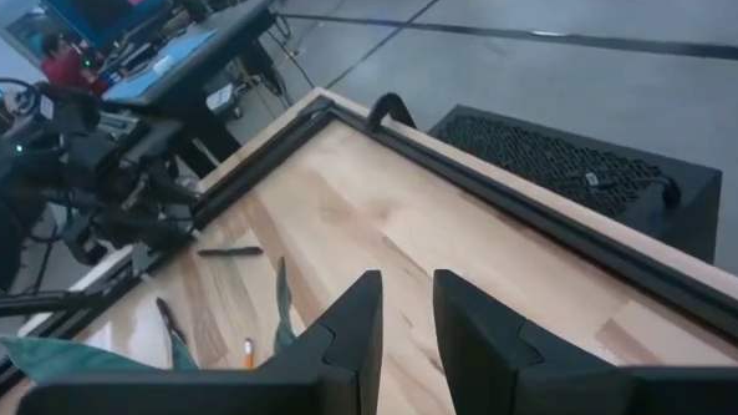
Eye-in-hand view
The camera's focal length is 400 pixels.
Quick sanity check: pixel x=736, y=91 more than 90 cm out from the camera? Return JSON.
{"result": true}
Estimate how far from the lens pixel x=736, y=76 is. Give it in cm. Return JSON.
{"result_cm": 146.4}
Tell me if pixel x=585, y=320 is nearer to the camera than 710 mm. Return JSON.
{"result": true}
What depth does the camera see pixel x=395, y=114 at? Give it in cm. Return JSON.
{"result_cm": 62.3}
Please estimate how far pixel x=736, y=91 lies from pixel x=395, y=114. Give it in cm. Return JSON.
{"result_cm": 151.2}
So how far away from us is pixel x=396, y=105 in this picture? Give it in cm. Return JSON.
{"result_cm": 62.2}
